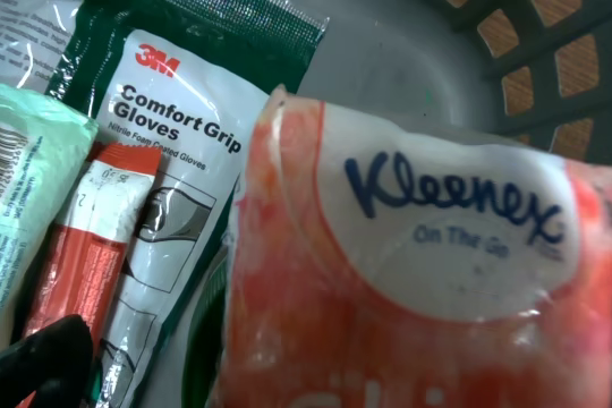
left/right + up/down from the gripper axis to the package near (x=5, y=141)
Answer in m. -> left: 0.084 m, up: 0.041 m
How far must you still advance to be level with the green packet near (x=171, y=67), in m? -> about 0.075 m
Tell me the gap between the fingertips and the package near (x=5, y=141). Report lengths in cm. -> about 10.0 cm
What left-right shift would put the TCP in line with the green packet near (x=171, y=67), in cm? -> left: 4.1 cm
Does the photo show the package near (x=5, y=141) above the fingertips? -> yes
